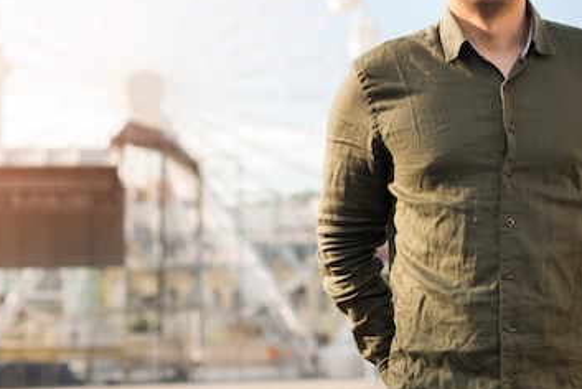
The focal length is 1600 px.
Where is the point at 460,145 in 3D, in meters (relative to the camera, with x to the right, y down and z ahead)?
(0.26, -0.07, 2.41)

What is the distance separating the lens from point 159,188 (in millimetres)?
49511

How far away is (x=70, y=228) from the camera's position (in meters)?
43.5

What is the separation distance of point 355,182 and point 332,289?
0.60ft

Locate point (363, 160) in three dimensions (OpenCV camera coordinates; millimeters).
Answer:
(117, -55, 2588)

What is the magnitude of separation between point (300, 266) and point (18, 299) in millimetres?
14372

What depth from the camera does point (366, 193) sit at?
8.57 feet

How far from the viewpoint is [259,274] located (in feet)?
172

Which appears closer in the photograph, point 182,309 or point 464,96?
point 464,96

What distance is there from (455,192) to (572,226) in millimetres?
183

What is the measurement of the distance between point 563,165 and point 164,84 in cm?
3812

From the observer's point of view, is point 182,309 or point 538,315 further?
point 182,309

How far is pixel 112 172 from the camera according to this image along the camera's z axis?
42.8m

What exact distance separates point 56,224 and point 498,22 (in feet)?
136

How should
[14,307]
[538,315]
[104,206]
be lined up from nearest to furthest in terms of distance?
1. [538,315]
2. [104,206]
3. [14,307]

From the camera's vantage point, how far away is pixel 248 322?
176 ft

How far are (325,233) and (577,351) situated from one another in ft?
1.59

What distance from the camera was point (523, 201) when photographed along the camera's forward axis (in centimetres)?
238

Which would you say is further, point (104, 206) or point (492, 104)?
point (104, 206)

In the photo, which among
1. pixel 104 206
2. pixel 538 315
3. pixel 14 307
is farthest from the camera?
pixel 14 307

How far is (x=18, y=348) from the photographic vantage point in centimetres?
4686

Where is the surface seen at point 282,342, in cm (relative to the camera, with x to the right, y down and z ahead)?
(-27, 478, 5201)

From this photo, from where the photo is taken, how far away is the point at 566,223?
2406 millimetres
